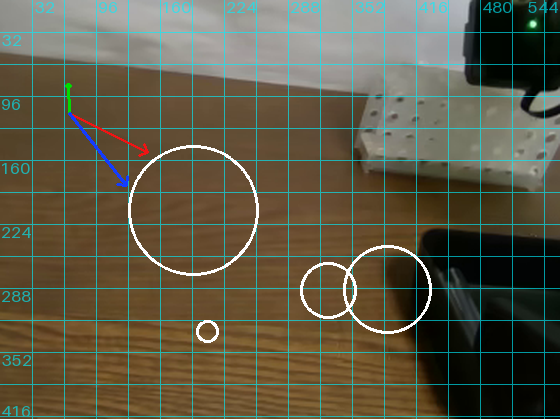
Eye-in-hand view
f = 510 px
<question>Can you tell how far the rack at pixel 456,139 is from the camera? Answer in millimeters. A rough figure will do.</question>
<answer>Around 470 millimeters.</answer>
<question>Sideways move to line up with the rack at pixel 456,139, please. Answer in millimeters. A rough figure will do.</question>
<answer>Right by 203 millimeters.</answer>
